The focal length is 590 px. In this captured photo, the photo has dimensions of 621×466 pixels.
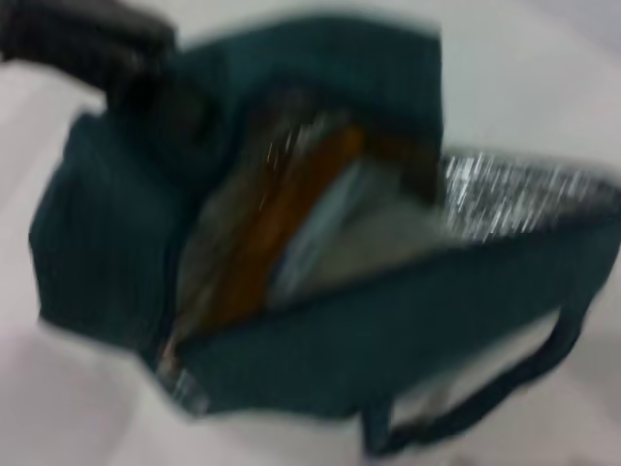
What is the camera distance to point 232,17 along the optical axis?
23.74 inches

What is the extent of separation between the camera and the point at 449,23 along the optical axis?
0.549 m

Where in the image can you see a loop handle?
(485,398)

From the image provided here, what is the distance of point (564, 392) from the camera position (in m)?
0.355

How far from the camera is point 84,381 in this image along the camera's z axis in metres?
0.413

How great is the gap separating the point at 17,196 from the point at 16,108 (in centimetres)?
12.6

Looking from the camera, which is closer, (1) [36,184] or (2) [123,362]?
(2) [123,362]

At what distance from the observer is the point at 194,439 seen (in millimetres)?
378

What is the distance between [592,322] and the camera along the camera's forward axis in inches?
14.83

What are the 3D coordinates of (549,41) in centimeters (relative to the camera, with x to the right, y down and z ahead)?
(19.9, -16.6, 50.9)

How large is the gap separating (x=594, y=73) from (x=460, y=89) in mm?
107

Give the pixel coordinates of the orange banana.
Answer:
[277,228]

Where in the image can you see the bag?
(117, 234)

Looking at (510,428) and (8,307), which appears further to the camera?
(8,307)

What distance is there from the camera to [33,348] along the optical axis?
0.438 m

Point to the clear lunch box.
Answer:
(335, 228)

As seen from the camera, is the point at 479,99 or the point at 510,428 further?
the point at 479,99

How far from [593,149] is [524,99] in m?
0.071

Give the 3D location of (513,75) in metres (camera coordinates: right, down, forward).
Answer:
(0.167, -0.135, 0.502)

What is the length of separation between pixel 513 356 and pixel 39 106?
19.70 inches

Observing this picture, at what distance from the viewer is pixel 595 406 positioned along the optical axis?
348 millimetres
